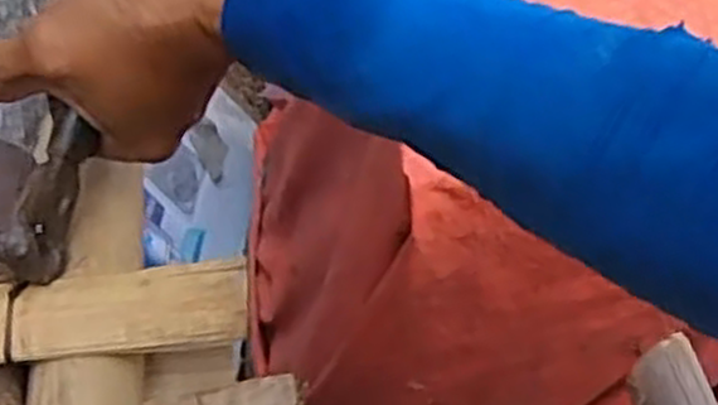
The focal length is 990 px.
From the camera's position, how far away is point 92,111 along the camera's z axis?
0.375m

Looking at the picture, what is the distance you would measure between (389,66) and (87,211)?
0.555 feet

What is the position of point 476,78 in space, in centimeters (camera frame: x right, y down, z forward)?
(3.8, -4.0, 31.6)

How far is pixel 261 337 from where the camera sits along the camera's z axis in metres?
1.915

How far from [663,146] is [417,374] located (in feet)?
3.520

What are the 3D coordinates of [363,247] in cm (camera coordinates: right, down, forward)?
(0.5, 5.4, 117.7)

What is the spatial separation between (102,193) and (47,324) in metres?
0.072

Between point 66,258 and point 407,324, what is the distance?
849 millimetres

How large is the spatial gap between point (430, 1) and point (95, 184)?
18.1cm

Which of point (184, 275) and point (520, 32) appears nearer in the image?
point (520, 32)

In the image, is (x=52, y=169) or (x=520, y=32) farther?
(x=52, y=169)

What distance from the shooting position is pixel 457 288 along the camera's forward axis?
116.4 cm

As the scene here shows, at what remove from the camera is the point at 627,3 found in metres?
1.270

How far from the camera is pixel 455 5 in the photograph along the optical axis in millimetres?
333

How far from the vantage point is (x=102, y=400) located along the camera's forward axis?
375mm

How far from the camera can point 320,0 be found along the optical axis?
1.101 feet

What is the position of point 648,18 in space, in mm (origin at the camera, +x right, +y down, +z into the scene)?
(372, -237, 1262)

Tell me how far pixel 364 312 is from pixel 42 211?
0.836m

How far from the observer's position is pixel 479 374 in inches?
53.52

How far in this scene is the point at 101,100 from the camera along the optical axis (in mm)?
372
